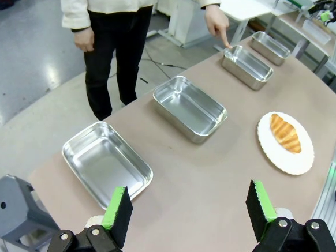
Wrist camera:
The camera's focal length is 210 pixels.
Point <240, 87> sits 69.0 cm from the camera.
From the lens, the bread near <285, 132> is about 56.2 cm away.
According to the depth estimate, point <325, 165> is 56.8 cm from the camera.
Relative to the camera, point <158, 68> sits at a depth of 201.0 cm.
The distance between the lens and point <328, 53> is 116.3 cm.
